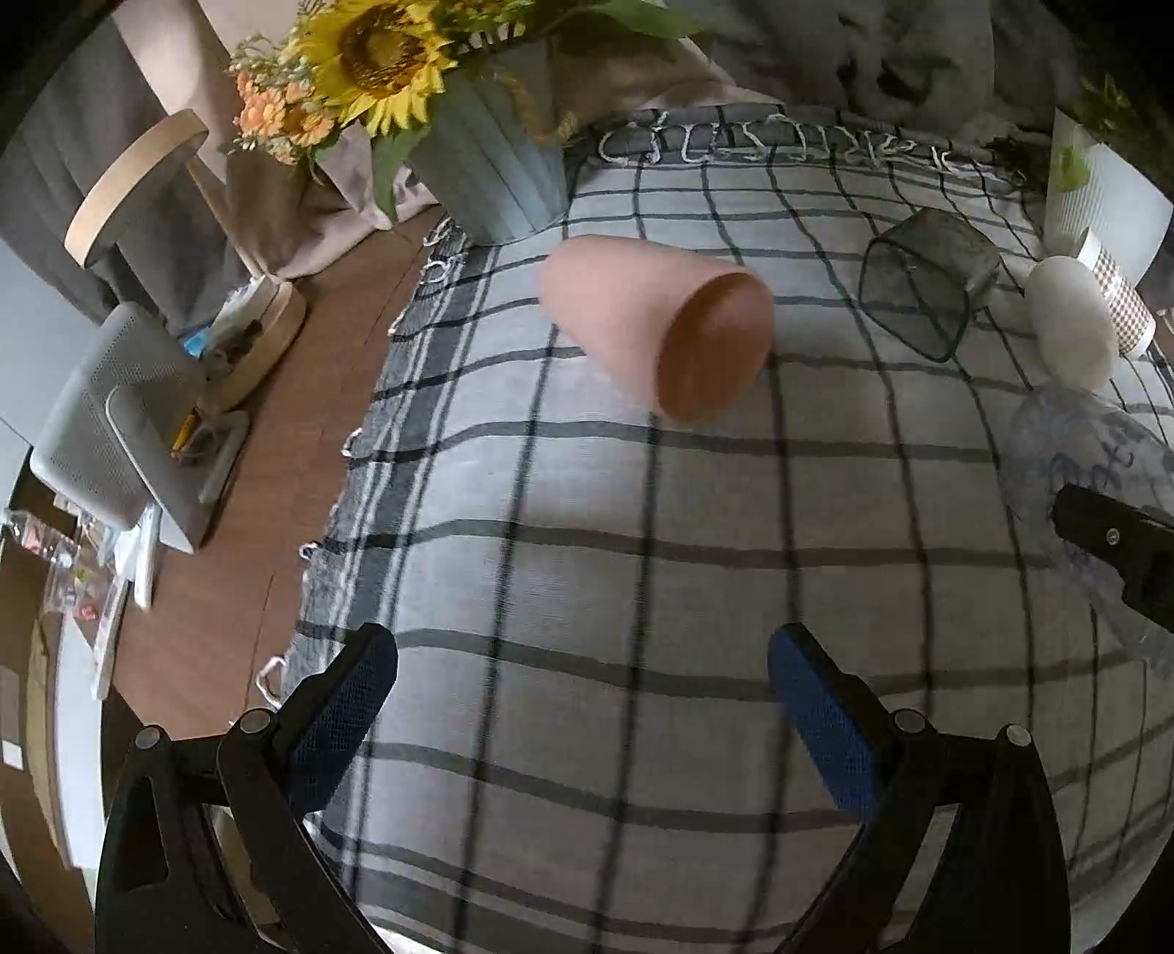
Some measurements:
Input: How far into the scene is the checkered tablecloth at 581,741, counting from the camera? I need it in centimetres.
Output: 15.6 cm
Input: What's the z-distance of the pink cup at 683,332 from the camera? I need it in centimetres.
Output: 21.5 cm
